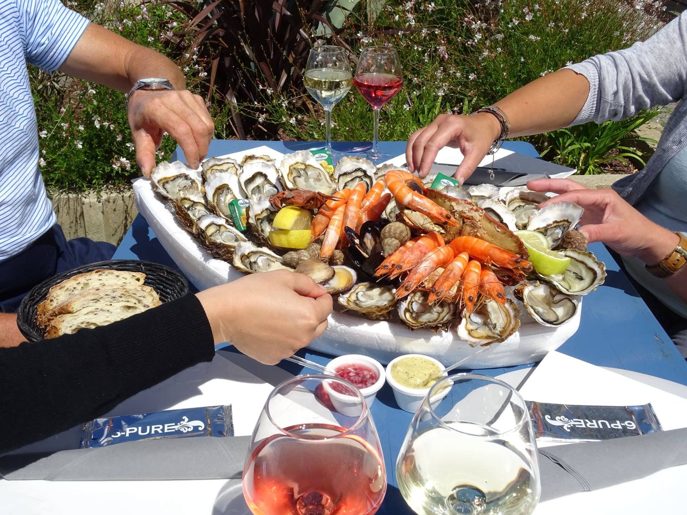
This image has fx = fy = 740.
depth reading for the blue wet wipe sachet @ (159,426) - 74.3 cm.
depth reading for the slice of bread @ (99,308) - 85.0 cm.
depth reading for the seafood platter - 88.3 cm.
